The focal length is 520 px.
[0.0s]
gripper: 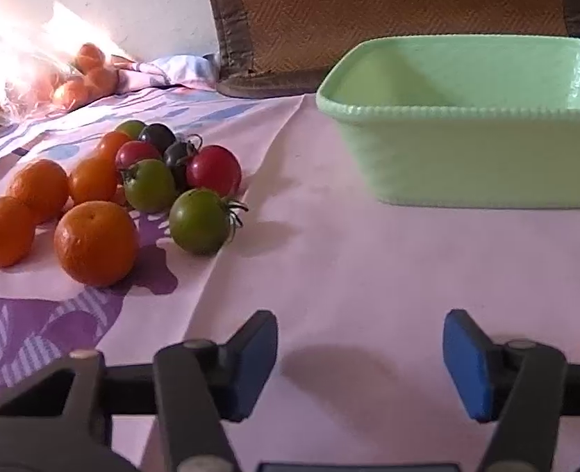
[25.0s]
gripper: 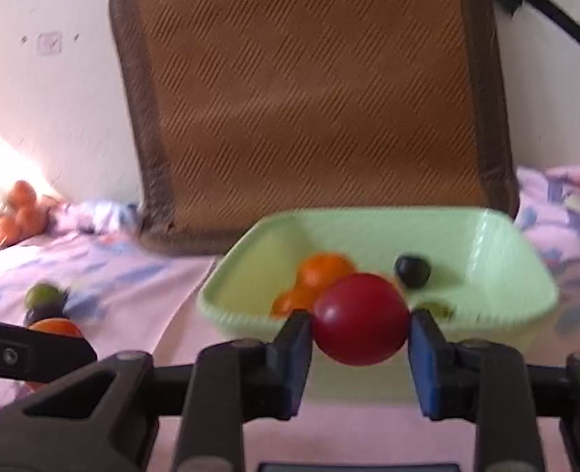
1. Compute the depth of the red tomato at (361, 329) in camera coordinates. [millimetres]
135 millimeters.
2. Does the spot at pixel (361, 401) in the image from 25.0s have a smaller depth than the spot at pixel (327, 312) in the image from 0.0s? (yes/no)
No.
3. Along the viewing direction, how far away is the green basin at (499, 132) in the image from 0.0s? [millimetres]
195 millimeters.
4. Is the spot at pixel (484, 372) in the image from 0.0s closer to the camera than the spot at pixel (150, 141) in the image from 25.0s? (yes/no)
Yes.
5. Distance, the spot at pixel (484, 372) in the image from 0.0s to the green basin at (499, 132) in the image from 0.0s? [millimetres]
132 millimeters.
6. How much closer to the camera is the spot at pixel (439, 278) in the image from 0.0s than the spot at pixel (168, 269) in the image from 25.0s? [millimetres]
234 millimeters.
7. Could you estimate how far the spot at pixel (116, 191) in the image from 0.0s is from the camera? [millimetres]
287 millimeters.
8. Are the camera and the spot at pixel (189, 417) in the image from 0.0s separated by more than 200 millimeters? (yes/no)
No.
